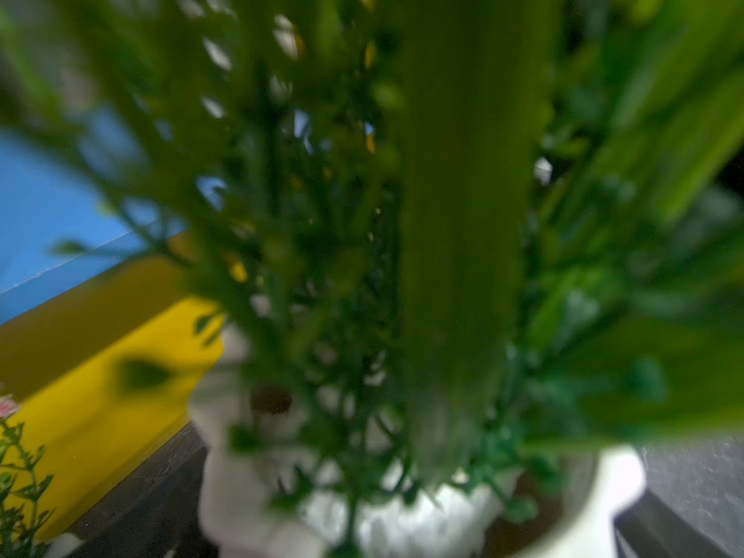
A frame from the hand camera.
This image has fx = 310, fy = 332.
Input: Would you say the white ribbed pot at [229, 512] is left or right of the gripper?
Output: left
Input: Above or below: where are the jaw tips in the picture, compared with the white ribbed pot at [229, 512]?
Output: above
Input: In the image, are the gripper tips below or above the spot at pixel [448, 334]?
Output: below
